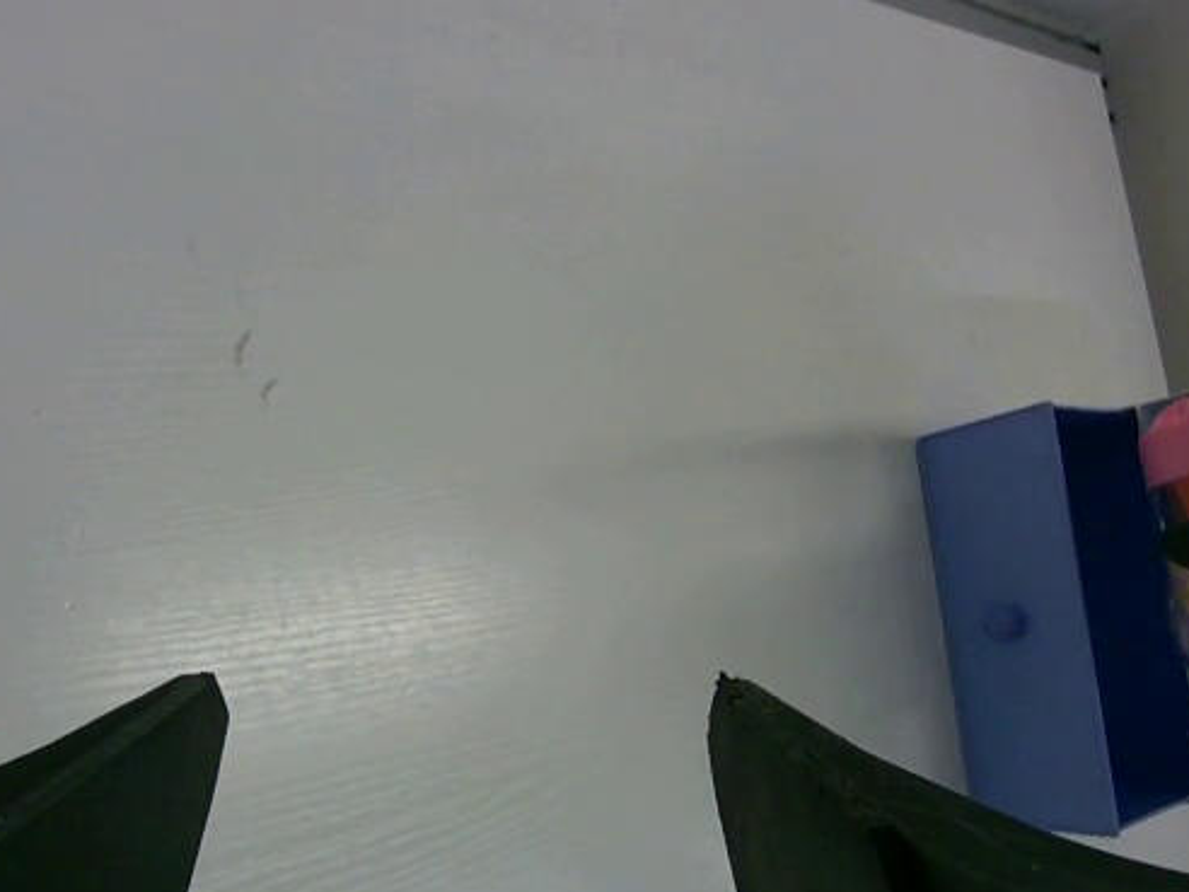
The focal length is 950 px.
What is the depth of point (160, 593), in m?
0.306
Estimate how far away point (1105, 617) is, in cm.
59.1
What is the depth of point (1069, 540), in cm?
47.7
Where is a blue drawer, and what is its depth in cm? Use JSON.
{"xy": [1079, 726], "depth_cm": 48.0}
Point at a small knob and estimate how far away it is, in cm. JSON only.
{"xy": [1004, 617], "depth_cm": 50.7}
